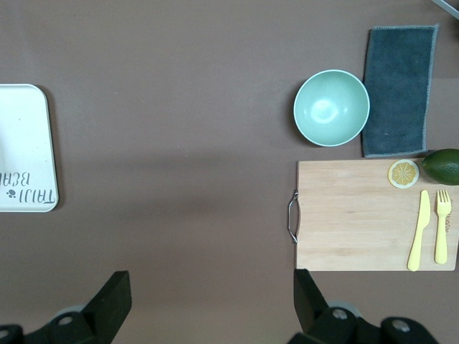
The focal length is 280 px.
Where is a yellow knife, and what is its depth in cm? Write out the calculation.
Location: (424, 206)
Edge pixels: (413, 270), (427, 193)
Size in the image = sqrt((427 - 413)^2 + (270 - 193)^2) = 78 px
Real size ≈ 16.6 cm
Depth = focal length * real size / size in the image = 280 * 16.6 / 78 = 59.6 cm
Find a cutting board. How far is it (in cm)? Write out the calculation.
Location: (357, 223)
Edge pixels: (377, 160), (377, 269)
Size in the image = 269 - 160 = 109 px
Real size ≈ 23.2 cm
Depth = focal length * real size / size in the image = 280 * 23.2 / 109 = 59.6 cm
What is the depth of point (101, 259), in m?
0.61
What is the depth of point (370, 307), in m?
0.60
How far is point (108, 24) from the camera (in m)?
0.53
